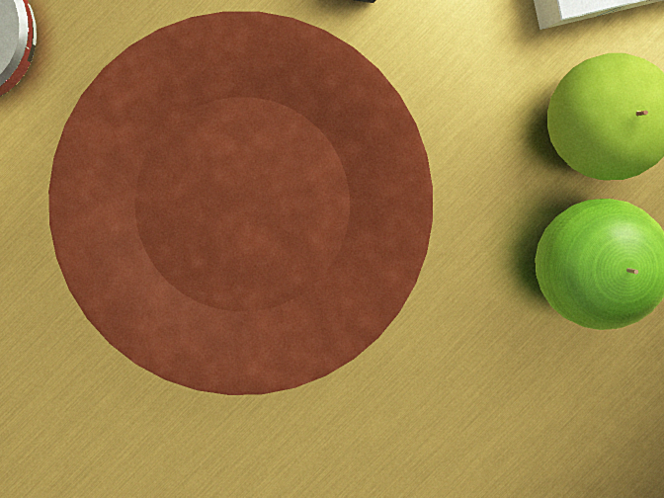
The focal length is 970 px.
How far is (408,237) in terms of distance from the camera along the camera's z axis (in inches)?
23.31

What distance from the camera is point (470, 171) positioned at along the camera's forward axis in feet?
2.003

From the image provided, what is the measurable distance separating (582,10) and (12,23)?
32.8 centimetres

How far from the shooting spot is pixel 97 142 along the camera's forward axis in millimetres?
568

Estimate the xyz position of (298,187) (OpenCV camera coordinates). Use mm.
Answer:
(-20, -38, 594)

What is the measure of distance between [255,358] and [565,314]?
7.39 inches

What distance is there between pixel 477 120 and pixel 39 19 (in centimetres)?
27.4

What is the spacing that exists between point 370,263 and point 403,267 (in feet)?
0.068

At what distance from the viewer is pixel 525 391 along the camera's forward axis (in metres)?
0.626

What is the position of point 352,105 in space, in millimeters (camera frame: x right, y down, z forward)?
(12, -87, 586)

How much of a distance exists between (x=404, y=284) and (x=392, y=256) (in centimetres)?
1.8

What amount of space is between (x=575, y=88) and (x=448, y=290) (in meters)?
0.146

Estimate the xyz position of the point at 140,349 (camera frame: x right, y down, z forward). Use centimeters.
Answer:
(-11.5, 6.0, 57.6)

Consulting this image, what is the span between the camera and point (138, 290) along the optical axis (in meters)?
0.581

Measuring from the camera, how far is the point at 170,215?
586mm

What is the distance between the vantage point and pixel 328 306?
596 mm

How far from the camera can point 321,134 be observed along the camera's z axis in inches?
23.36

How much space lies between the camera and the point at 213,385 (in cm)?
58.2
